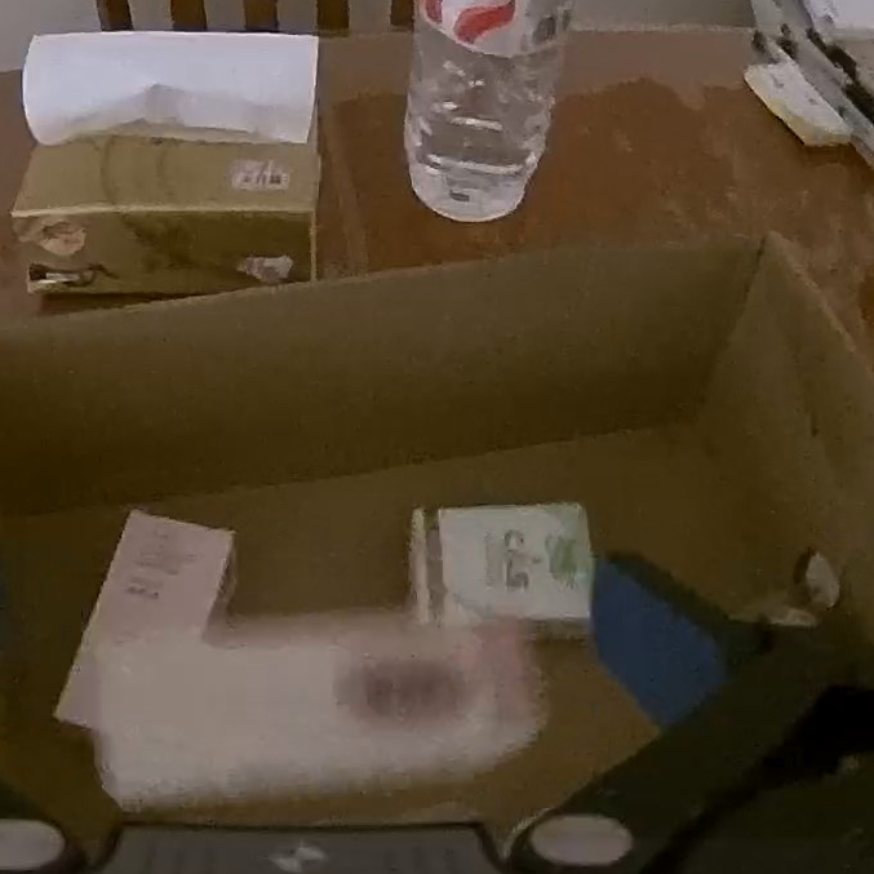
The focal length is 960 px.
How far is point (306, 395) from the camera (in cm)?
32.2
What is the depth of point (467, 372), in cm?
32.8
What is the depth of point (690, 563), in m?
0.334
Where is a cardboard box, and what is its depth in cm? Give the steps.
Position in the image: (111, 214)
Edge pixels: (13, 212), (314, 218)
Span in pixels = sqrt((314 - 13)**2 + (218 - 212)**2) = 301 px
Actual span ~ 12.9 cm
Distance = focal length * actual span / span in pixels = 960 * 12.9 / 301 = 41.1 cm
